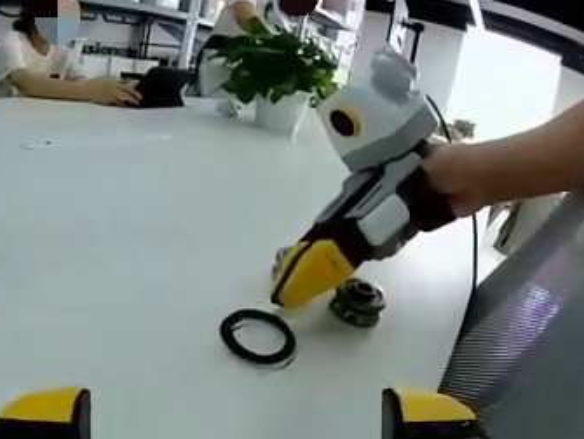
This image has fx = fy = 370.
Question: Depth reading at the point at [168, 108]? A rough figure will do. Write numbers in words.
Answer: three feet

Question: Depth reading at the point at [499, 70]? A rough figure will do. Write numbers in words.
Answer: fifteen feet

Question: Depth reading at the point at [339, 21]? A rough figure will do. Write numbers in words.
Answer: fourteen feet

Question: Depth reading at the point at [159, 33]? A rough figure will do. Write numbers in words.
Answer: nine feet

